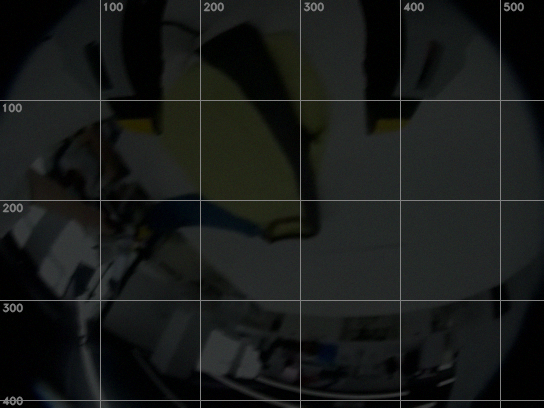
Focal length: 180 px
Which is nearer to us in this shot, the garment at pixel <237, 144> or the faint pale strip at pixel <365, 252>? The garment
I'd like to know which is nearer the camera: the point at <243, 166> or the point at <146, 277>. The point at <243, 166>
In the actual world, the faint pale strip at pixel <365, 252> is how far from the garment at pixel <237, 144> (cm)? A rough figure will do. ~39 centimetres
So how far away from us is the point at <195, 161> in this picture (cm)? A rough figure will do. ~38 centimetres
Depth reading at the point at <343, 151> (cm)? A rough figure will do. ~26 centimetres
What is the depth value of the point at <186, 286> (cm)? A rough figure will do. ~290 centimetres
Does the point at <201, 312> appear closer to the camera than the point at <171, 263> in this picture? Yep
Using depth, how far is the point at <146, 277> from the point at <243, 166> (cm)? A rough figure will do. ~462 centimetres
